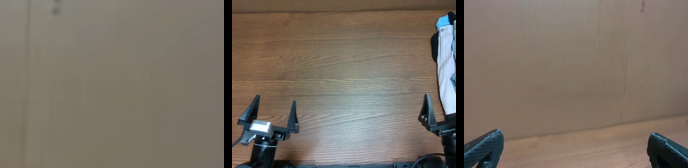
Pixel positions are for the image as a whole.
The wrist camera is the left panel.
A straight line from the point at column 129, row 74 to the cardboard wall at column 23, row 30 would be 20 centimetres long.
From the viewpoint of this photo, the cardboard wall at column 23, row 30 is 62 centimetres away.
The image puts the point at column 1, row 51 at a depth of 62 centimetres.
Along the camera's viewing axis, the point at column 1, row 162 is 65 centimetres out.
